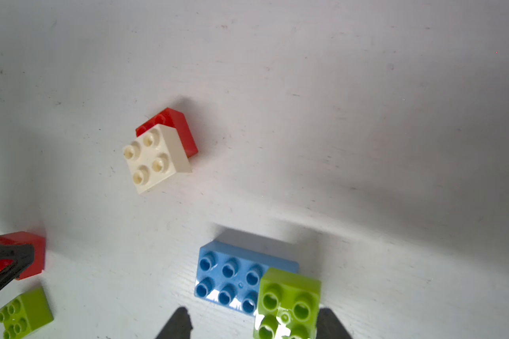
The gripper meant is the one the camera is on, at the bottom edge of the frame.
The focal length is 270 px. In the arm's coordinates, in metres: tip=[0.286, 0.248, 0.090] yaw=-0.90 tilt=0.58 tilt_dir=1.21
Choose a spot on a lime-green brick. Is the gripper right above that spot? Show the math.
Lime-green brick: at (290, 292)
Spot straight below the gripper: (278, 274)
Error right in the picture ~ 0.008 m
Error up in the picture ~ -0.006 m
Picture right, in the arm's axes = (cos(yaw), sin(yaw)) = (cos(-0.90), sin(-0.90)) = (0.622, -0.783)
Picture up, in the arm's axes = (-sin(yaw), cos(yaw)) = (0.783, 0.622)
Move = error right * picture right + error up * picture up = 0.008 * (0.622, -0.783) + (-0.006) * (0.783, 0.622) = (0.000, -0.010) m
Target = tip + move = (0.286, 0.248) + (0.000, -0.010) = (0.286, 0.238) m
Length of the move = sqrt(0.000**2 + (-0.010)**2) = 0.010 m
Lined up (within 0.02 m)? 0.010 < 0.02, so yes
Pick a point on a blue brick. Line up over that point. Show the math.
Blue brick: at (232, 268)
Spot straight below the gripper: (278, 274)
Error right in the picture ~ -0.030 m
Error up in the picture ~ -0.002 m
Picture right, in the arm's axes = (cos(yaw), sin(yaw)) = (cos(-0.90), sin(-0.90)) = (0.622, -0.783)
Picture up, in the arm's axes = (-sin(yaw), cos(yaw)) = (0.783, 0.622)
Move = error right * picture right + error up * picture up = -0.030 * (0.622, -0.783) + (-0.002) * (0.783, 0.622) = (-0.020, 0.022) m
Target = tip + move = (0.286, 0.248) + (-0.020, 0.022) = (0.266, 0.270) m
Length of the move = sqrt((-0.020)**2 + 0.022**2) = 0.030 m
Lined up already (within 0.02 m)? 0.030 >= 0.02, so no
